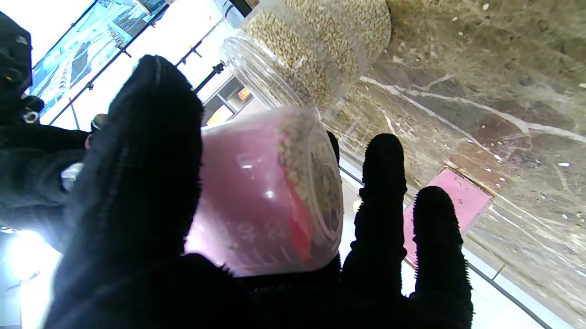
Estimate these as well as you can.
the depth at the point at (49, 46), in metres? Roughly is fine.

~2.07 m

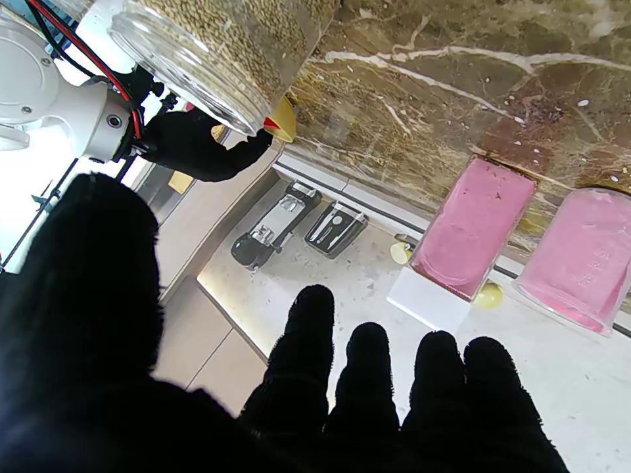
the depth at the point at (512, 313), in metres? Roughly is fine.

~0.48 m

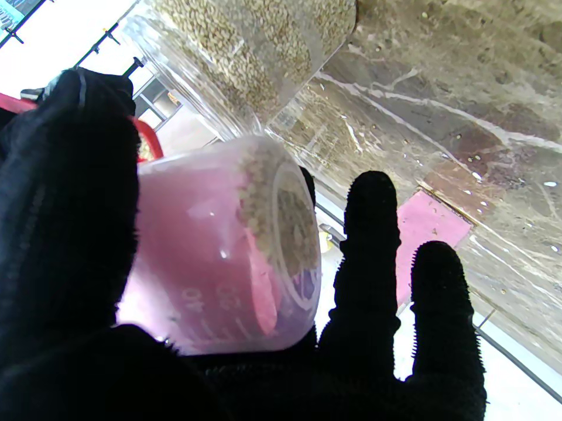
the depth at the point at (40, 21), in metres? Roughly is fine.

~1.52 m

